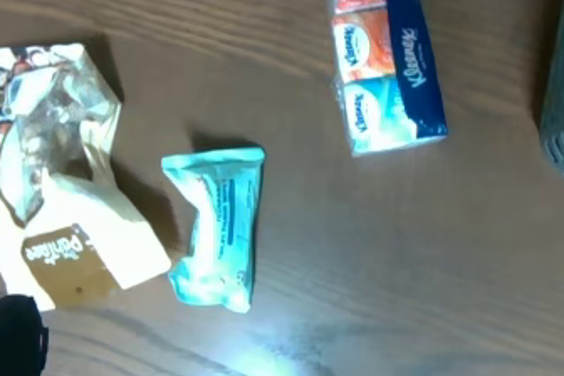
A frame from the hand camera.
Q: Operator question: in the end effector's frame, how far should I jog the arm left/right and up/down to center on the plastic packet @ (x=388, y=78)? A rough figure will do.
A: 7 centimetres right / 7 centimetres down.
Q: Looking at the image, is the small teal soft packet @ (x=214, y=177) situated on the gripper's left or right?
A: Left.
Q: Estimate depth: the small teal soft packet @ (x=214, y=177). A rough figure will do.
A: 42 centimetres.
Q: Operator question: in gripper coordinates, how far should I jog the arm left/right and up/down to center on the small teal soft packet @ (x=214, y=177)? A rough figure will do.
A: 7 centimetres left / 14 centimetres down.
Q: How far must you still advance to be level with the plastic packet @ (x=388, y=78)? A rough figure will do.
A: 31 centimetres.
